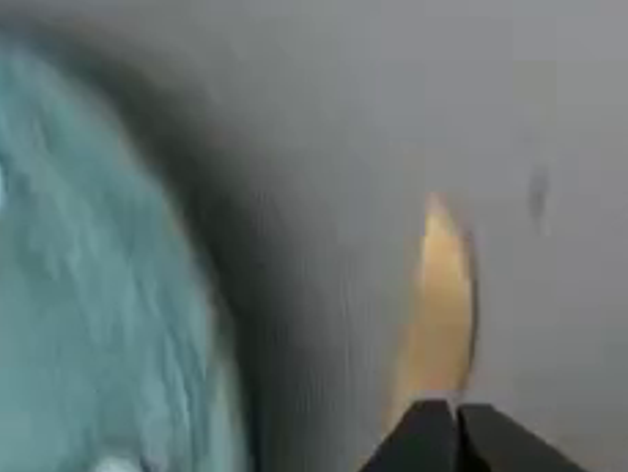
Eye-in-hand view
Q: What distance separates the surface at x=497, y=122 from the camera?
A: 182 mm
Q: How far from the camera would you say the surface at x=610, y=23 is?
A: 171 mm
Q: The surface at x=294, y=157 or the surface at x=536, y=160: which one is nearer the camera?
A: The surface at x=536, y=160
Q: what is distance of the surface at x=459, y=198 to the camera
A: 187 mm
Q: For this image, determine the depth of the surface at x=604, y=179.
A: 172 mm
